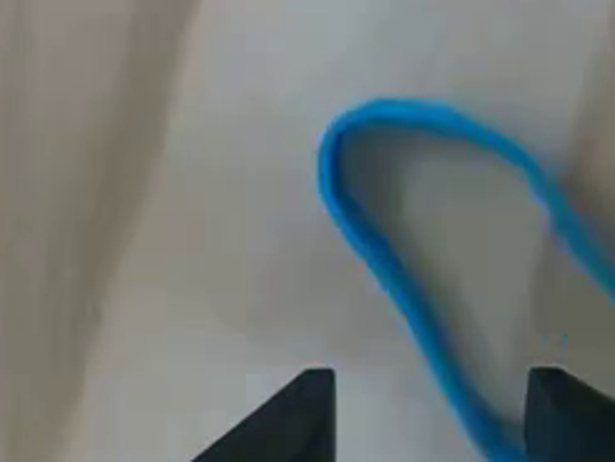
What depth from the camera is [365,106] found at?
0.367 feet

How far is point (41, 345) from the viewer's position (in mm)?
131

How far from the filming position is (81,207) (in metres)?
0.12

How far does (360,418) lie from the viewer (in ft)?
0.41

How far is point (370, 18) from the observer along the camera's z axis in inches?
4.36

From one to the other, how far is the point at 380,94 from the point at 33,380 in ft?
0.23

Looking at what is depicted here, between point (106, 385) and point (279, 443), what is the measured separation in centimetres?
5.8

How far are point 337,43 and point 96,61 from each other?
3.4 centimetres

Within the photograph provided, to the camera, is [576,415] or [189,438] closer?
[576,415]

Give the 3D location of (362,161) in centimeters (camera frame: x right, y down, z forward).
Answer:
(0.8, -1.0, 11.5)

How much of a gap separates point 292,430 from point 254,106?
5.0cm

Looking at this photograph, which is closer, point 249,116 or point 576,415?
point 576,415

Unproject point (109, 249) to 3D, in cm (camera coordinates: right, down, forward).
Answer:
(-3.0, 0.3, 12.5)

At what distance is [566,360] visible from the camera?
11.7 cm

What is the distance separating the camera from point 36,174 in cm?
12.4

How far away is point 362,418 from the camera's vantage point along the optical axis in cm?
12.5

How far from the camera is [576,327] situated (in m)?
0.12

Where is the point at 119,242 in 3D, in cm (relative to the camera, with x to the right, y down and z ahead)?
(-2.8, 0.2, 12.4)

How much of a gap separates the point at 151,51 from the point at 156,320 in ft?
0.13

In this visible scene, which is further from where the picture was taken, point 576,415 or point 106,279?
point 106,279
